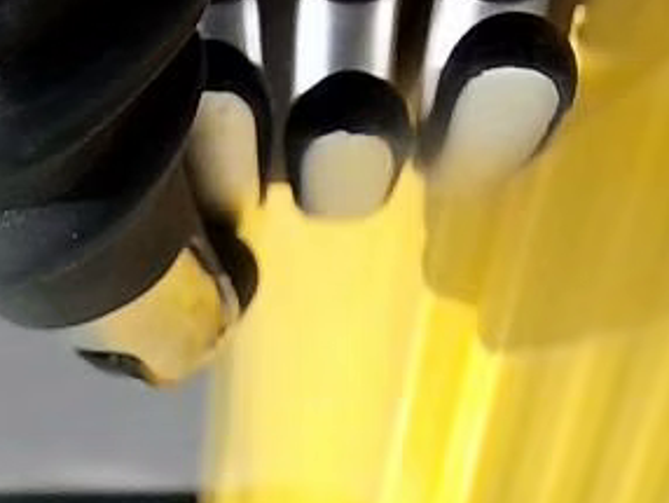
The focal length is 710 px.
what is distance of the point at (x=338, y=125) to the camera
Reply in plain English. The point at (x=338, y=125) appears at a camera distance of 0.097 metres.
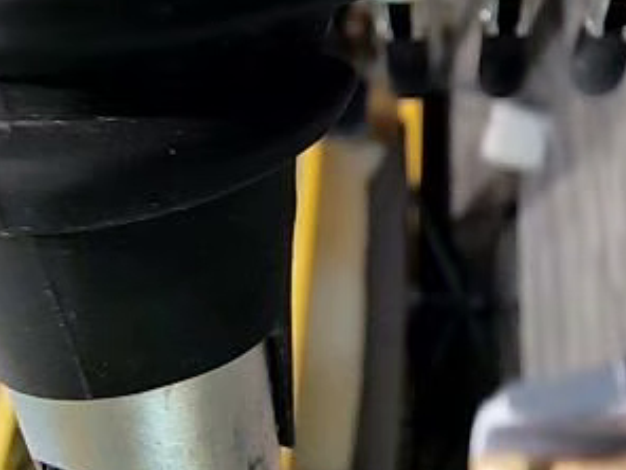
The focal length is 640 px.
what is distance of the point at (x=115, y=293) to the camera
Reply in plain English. The point at (x=115, y=293) appears at a camera distance of 0.070 metres.
